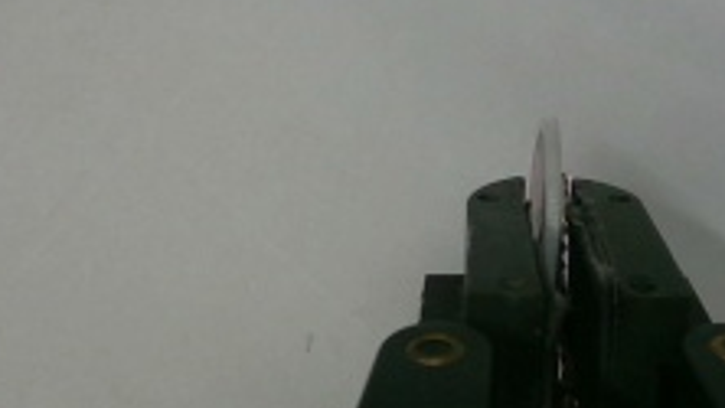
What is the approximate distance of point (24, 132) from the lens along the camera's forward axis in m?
0.172

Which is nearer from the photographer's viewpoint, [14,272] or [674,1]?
[674,1]

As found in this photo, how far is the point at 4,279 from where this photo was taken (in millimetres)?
163

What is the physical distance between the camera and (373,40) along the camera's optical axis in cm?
14.7

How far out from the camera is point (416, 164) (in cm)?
13.7

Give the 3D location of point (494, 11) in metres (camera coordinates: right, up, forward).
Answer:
(0.027, 0.039, 0.139)

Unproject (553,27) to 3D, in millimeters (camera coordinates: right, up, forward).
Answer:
(37, 35, 134)

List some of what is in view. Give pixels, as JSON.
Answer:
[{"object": "small thin disc", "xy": [547, 174]}]

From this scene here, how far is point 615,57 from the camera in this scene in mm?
128

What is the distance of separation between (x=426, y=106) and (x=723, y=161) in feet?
0.186

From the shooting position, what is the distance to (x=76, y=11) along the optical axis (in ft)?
0.581

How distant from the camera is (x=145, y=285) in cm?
15.1

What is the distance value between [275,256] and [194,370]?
0.026 meters

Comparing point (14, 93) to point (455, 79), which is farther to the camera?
point (14, 93)

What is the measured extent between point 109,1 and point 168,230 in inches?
2.34

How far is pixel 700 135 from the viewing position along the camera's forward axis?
0.389ft

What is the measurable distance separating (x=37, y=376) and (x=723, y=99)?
143 mm

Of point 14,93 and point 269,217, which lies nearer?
point 269,217
